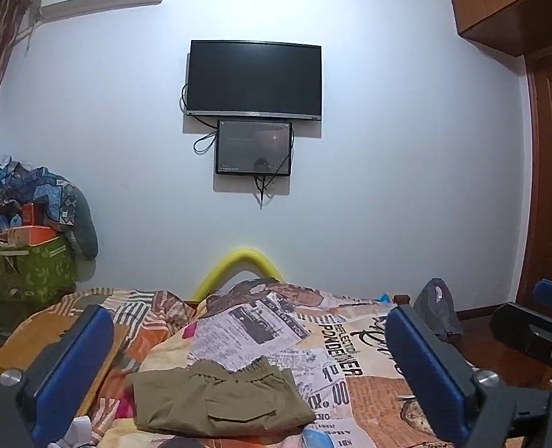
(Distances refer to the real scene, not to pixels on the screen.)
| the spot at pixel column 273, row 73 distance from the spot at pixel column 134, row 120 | 32.3 inches |
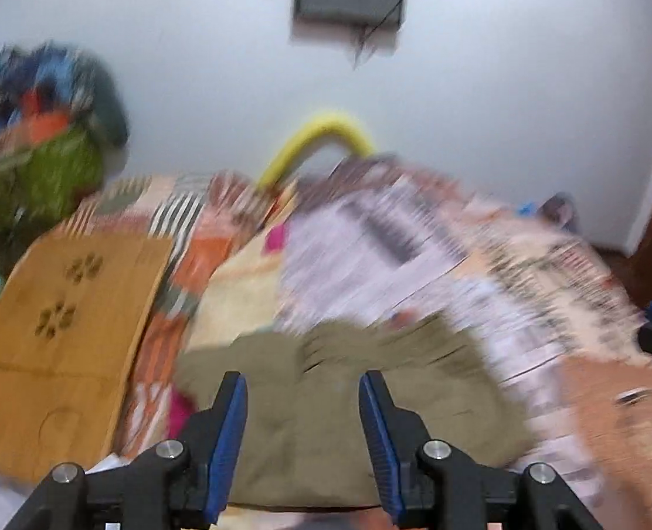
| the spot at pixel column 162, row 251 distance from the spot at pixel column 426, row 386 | 20.9 inches |
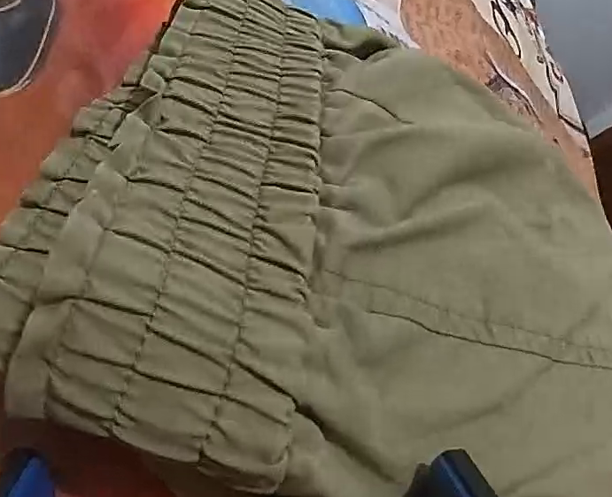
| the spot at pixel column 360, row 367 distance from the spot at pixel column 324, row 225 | 1.3 inches |
